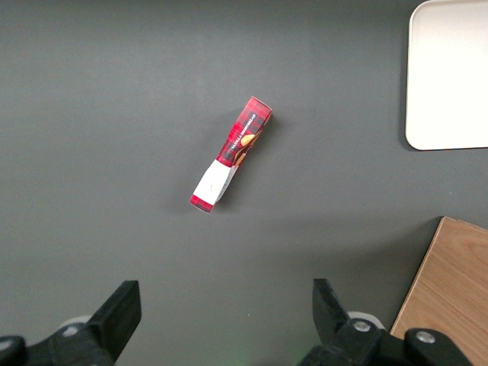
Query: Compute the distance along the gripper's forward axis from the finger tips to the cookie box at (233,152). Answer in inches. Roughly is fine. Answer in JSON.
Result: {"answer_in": 14}
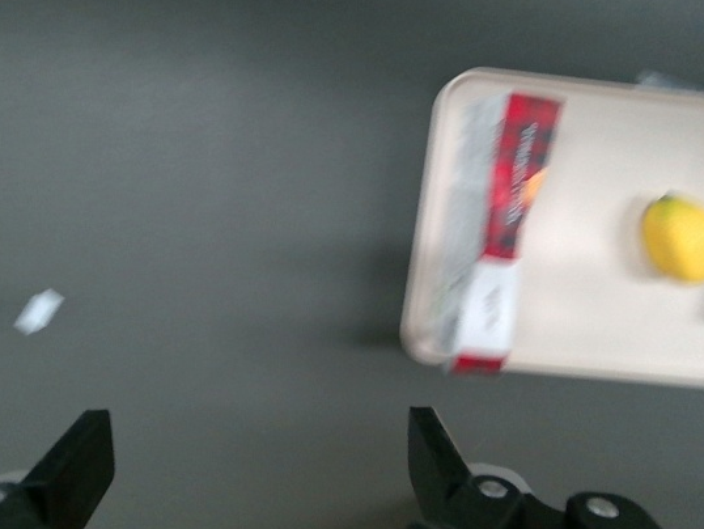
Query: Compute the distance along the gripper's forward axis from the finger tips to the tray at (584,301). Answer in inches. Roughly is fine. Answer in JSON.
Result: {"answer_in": 12}
